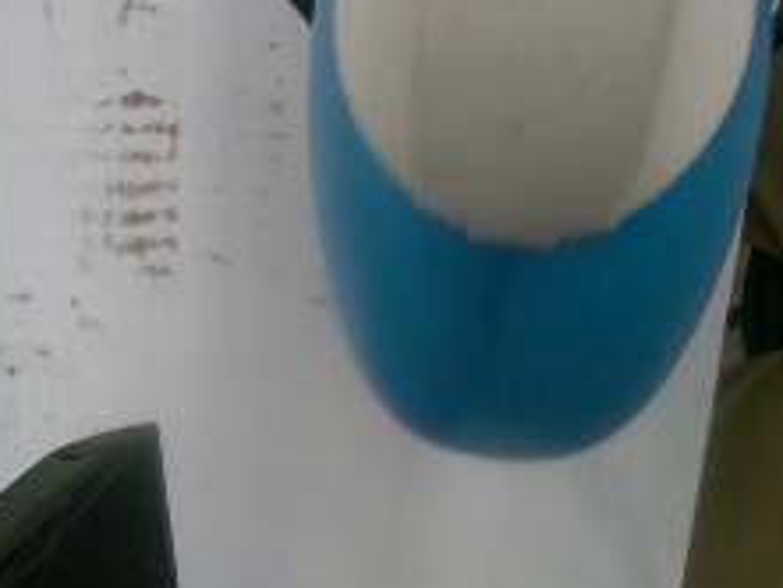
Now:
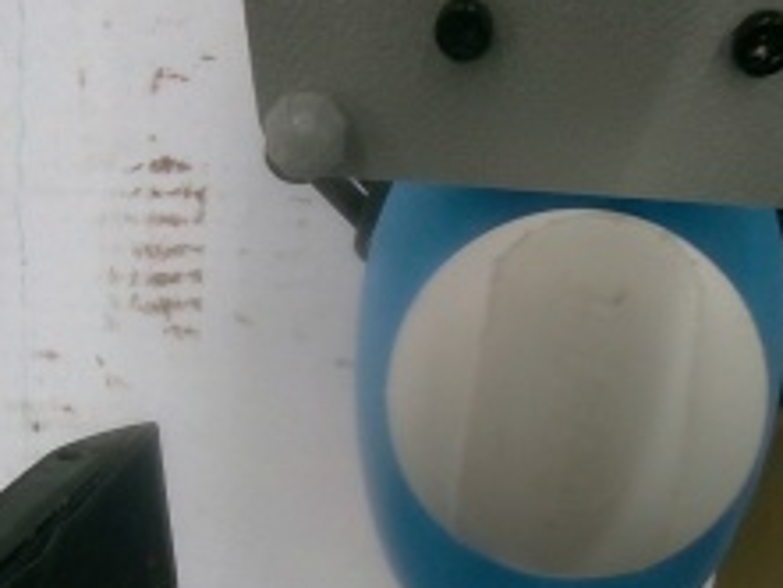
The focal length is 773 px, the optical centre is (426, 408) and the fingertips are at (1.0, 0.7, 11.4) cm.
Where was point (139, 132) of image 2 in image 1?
[109, 66]
